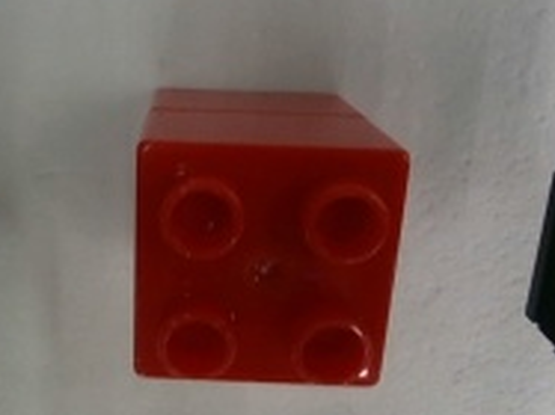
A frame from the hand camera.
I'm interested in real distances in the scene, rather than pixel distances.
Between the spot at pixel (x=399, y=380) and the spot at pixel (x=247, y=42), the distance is 7.3 cm.
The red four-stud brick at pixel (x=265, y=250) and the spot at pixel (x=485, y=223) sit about 6.3 cm from each other.
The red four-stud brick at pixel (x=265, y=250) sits 7.8 cm from the camera.
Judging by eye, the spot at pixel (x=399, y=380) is 13.6 cm from the camera.
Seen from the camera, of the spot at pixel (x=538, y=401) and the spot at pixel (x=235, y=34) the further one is the spot at pixel (x=538, y=401).
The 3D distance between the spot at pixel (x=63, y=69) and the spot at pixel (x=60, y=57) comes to 0.2 cm.
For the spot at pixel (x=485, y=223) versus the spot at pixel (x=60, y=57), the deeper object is the spot at pixel (x=485, y=223).
